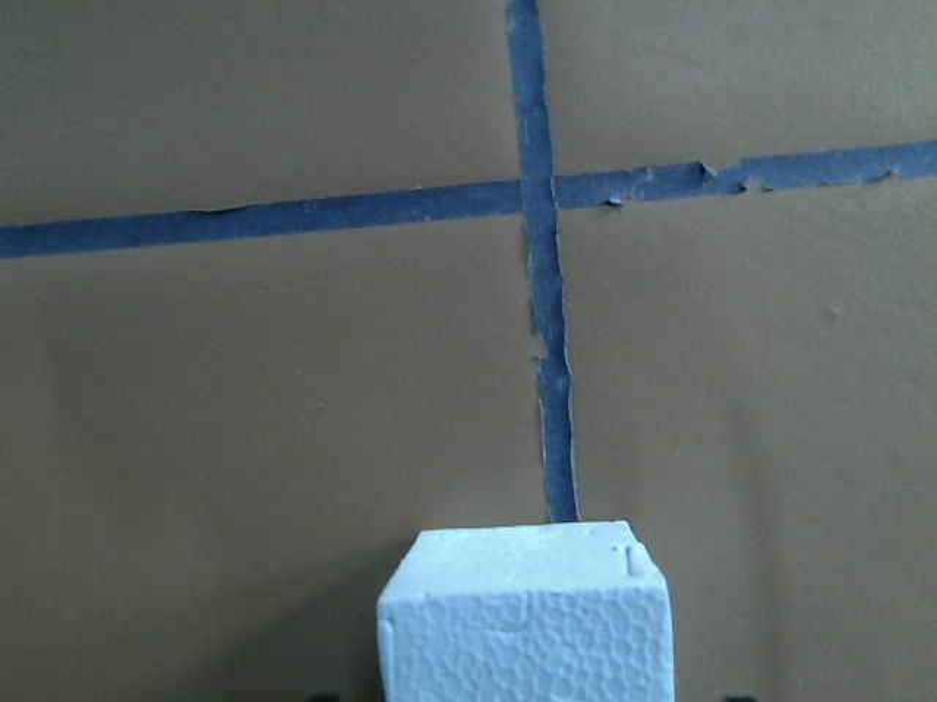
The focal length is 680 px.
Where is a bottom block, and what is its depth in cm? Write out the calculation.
Pixel: (545, 613)
Edge pixels: (378, 612), (669, 612)
Span in the image = 669 - 378 = 291 px
Actual span ≈ 5.9 cm
Depth = focal length * actual span / span in the image = 680 * 5.9 / 291 = 13.8 cm
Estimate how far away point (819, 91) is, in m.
0.192
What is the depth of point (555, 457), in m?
0.197
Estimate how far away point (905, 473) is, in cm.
19.0
